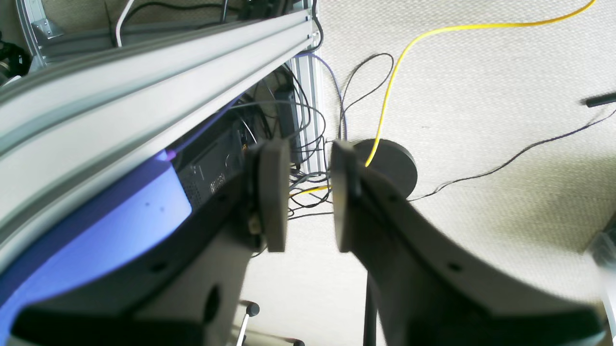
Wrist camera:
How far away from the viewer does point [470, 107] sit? Looks like 0.586 m.
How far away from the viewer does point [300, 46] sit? Looks like 0.470 m.
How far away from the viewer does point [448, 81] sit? Looks like 0.569 m.
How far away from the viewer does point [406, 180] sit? Looks like 0.700 m.
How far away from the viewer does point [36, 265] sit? Looks like 0.101 m.
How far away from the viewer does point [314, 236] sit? Looks like 0.946 m.
